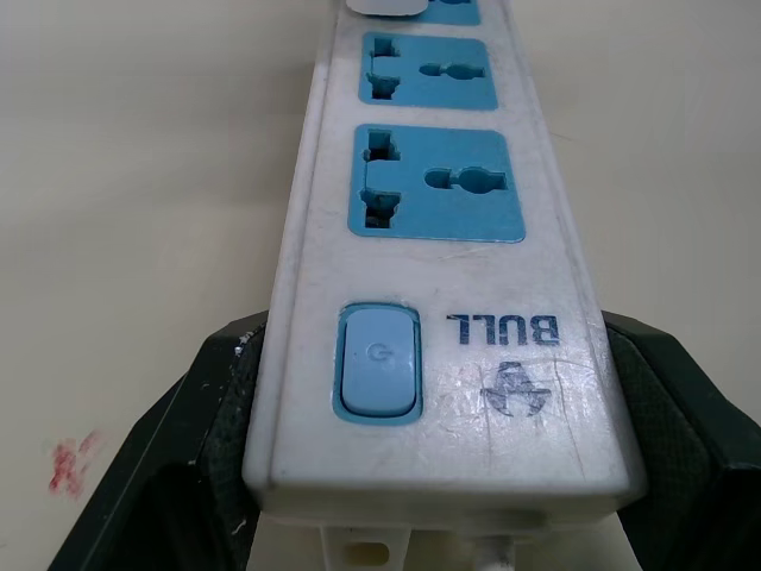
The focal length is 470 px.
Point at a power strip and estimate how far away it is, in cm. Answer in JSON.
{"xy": [440, 393], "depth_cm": 6.8}
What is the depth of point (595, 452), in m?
0.065
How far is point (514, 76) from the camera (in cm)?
11.8
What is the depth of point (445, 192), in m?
0.093
